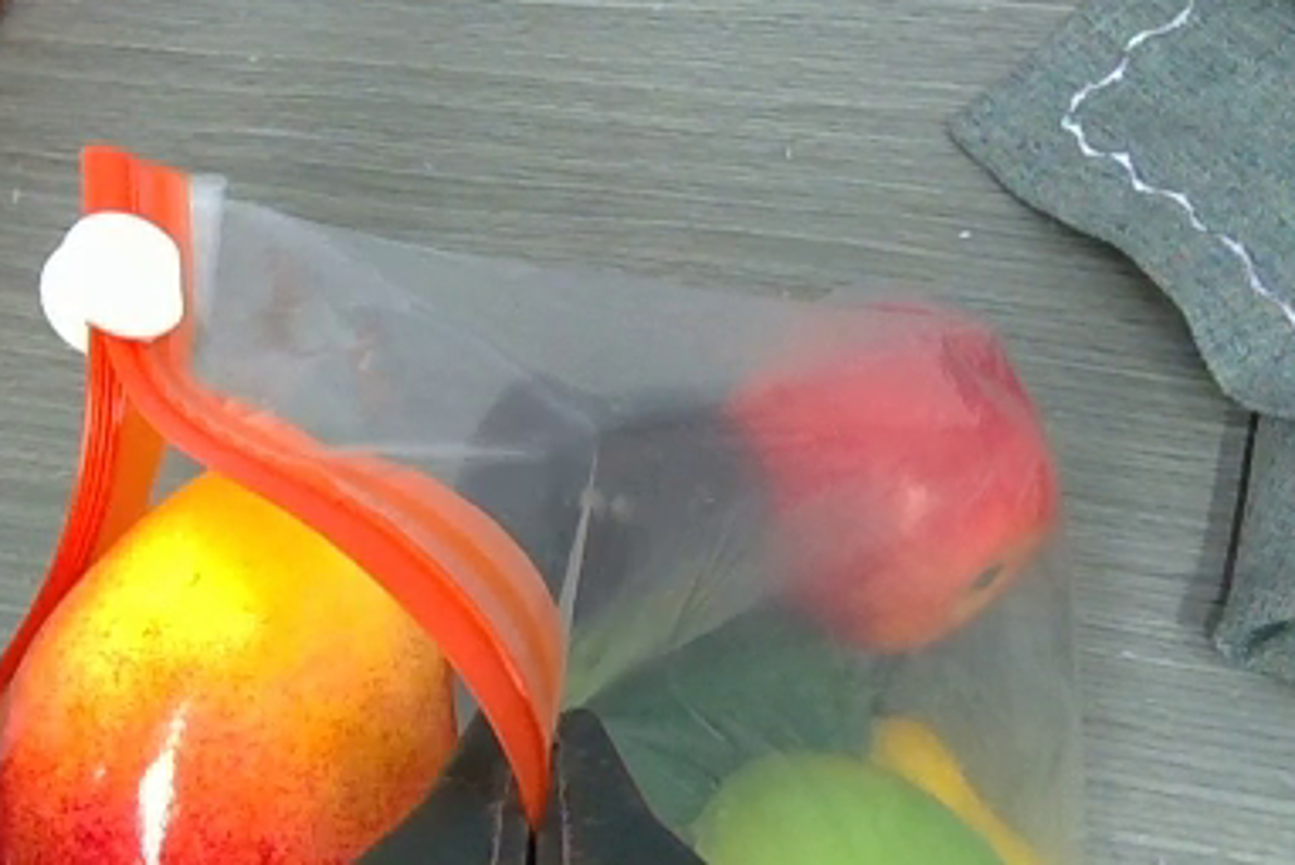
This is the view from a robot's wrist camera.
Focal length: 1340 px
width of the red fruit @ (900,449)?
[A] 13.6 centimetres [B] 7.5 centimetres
[B] 7.5 centimetres

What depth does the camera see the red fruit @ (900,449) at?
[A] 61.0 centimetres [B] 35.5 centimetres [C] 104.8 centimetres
[B] 35.5 centimetres

